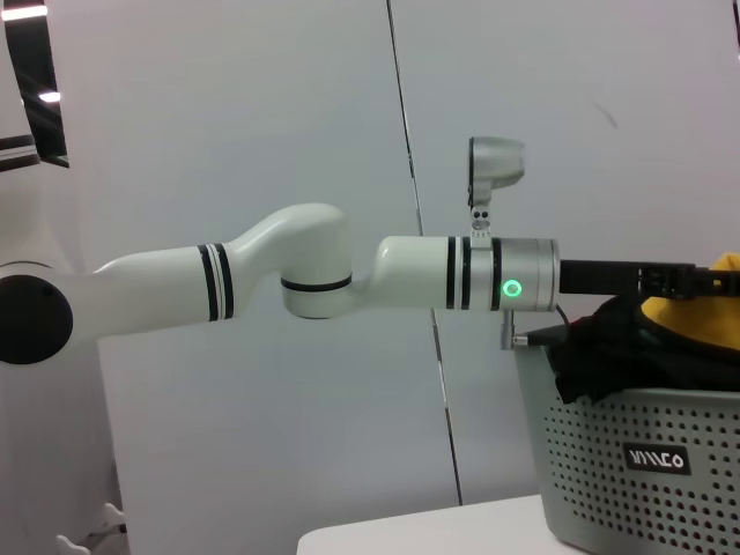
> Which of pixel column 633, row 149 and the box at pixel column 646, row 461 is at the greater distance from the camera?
That's pixel column 633, row 149.
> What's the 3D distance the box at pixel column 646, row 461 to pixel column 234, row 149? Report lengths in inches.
Best guess: 21.7 in.
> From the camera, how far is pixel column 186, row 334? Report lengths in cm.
The camera is 81.9 cm from pixel column 186, row 334.
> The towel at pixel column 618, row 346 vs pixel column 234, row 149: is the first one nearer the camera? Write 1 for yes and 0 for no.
1
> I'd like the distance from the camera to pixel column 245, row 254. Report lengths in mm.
That's 512 mm.
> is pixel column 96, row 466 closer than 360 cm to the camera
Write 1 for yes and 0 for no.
1
